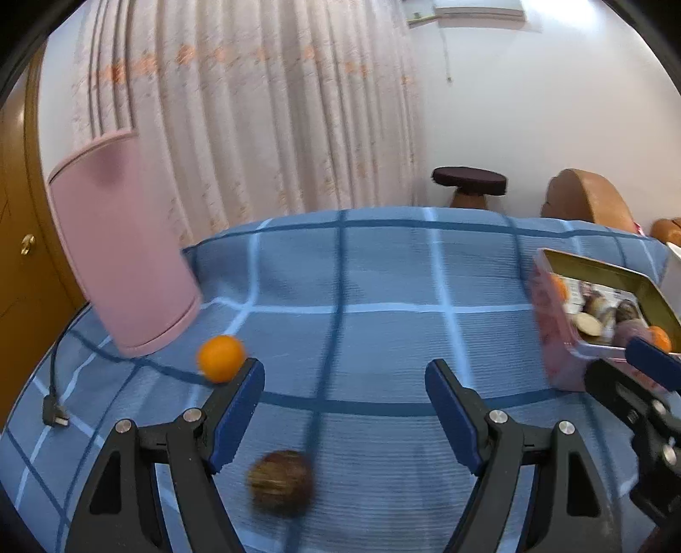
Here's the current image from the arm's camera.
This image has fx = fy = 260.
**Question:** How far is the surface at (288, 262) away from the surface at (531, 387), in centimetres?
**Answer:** approximately 26.8 centimetres

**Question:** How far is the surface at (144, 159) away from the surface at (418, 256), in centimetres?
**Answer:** approximately 32.0 centimetres

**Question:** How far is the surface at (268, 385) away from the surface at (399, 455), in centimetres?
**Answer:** approximately 10.9 centimetres

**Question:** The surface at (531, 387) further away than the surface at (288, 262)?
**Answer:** no

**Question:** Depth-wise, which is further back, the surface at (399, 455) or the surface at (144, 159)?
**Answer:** the surface at (144, 159)

